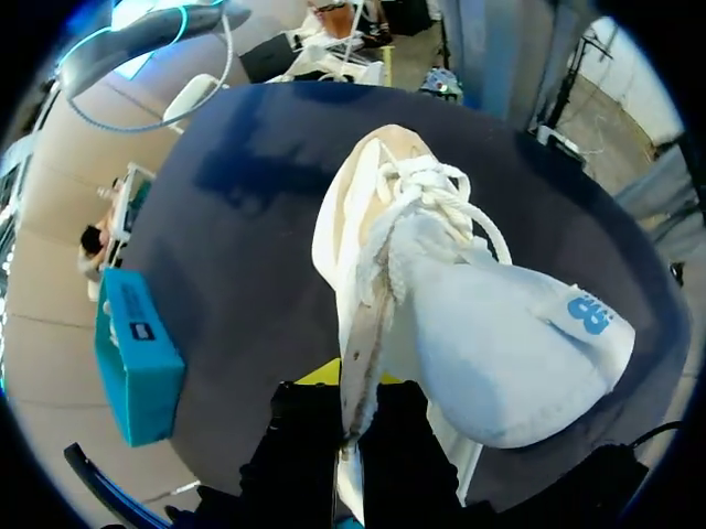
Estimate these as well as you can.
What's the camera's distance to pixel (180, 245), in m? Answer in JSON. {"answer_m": 0.419}
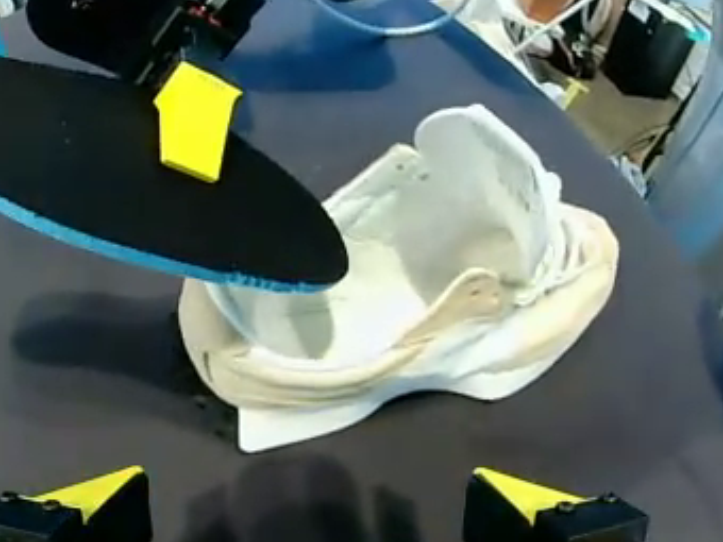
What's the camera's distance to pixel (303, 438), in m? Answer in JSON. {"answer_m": 0.240}
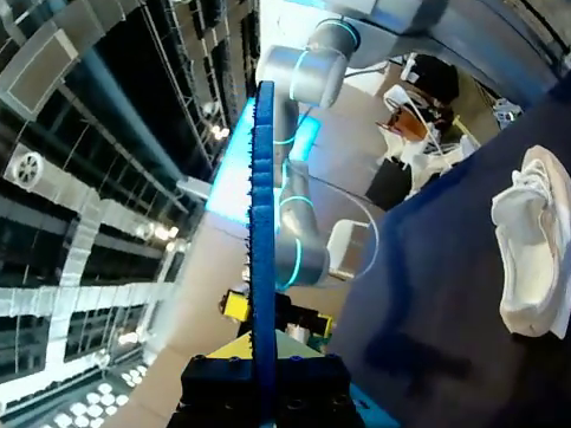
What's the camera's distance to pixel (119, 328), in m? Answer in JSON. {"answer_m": 5.088}
